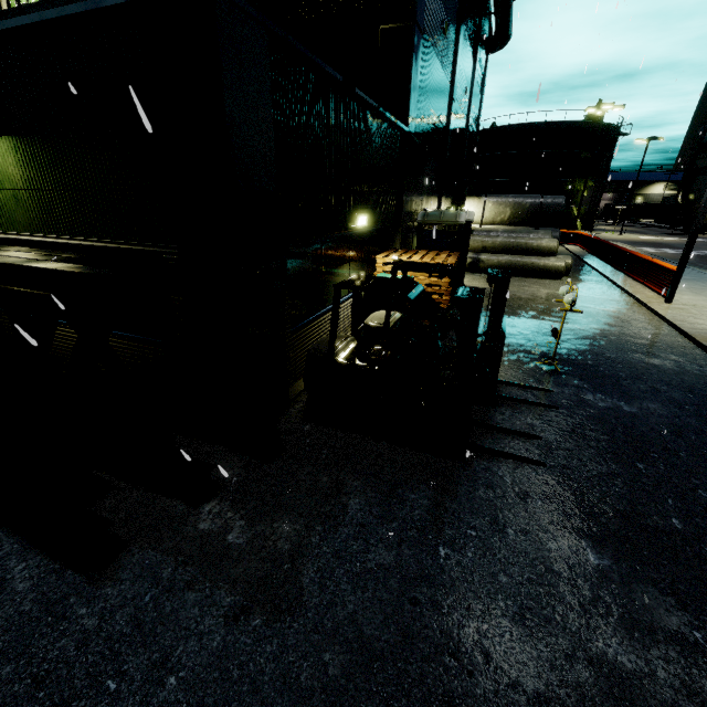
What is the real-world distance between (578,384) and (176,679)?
745 cm

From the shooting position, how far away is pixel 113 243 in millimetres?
5238

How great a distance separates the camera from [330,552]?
356 centimetres

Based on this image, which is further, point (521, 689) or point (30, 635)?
point (30, 635)

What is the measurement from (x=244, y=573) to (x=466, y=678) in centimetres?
203

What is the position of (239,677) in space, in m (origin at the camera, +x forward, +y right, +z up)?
(2.62, -0.85, -2.41)

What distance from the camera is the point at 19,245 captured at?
20.5 feet

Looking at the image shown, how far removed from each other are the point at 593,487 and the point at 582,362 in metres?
4.37

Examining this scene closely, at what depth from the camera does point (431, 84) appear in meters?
12.7

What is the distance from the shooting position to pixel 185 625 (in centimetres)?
293

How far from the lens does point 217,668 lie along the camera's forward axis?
8.76ft

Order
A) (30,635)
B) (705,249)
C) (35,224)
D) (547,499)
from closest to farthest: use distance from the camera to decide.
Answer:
1. (30,635)
2. (547,499)
3. (35,224)
4. (705,249)

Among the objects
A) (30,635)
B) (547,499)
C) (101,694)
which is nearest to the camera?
(101,694)

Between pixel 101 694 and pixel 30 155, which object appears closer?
pixel 101 694

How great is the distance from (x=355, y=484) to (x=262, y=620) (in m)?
1.75

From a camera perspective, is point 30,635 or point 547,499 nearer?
point 30,635

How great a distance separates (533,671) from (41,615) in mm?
4016

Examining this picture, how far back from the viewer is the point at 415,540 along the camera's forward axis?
3.71 meters

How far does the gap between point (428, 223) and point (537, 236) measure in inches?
396

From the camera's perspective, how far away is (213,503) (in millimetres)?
4109

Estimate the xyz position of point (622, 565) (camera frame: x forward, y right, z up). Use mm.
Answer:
(3508, 2669, -2099)

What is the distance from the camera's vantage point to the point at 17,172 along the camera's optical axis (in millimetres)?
5430

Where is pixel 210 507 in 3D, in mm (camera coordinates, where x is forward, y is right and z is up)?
(4051, -1639, -1766)
